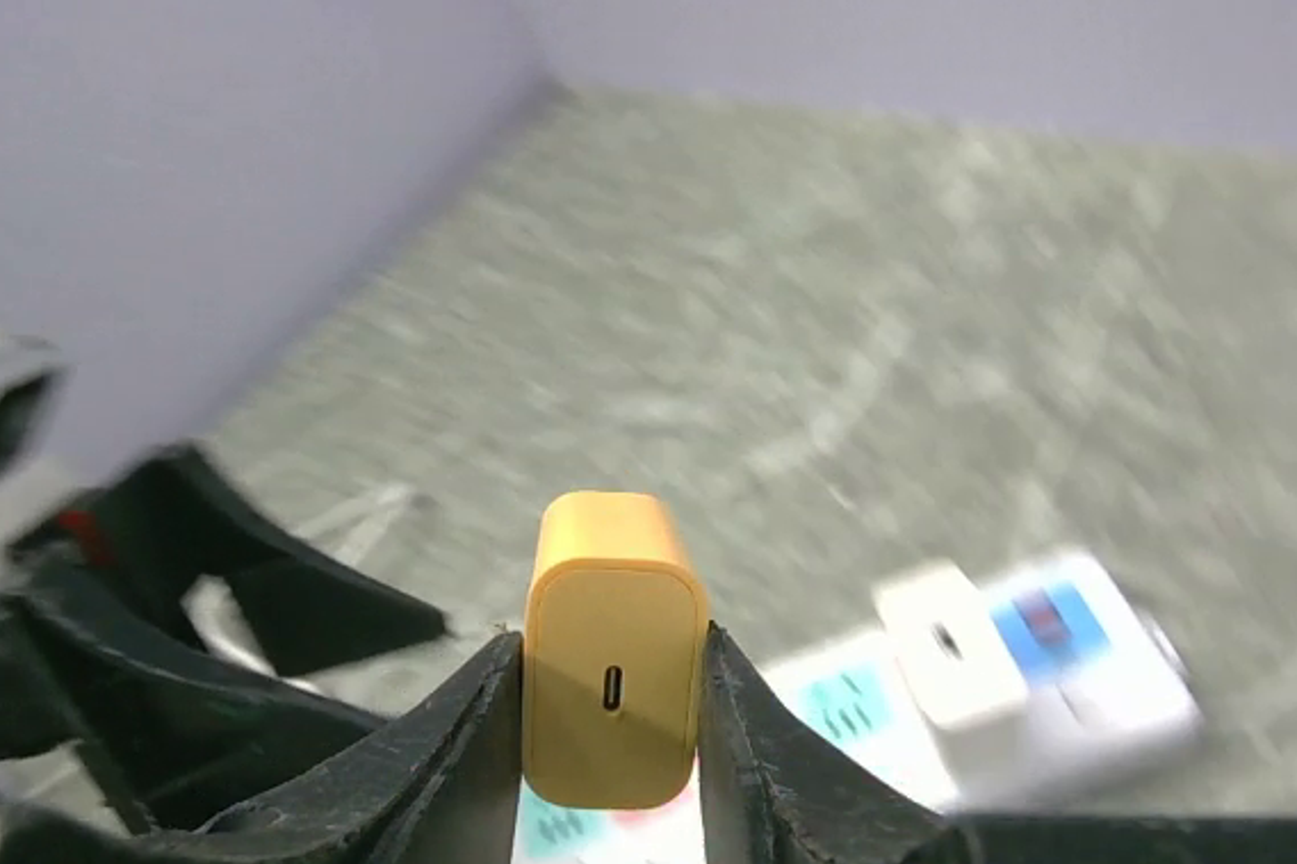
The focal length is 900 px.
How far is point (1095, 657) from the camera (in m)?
0.329
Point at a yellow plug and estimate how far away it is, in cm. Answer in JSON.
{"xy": [612, 648], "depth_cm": 13.6}
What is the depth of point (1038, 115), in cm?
54.7
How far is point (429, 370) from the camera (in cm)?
65.0
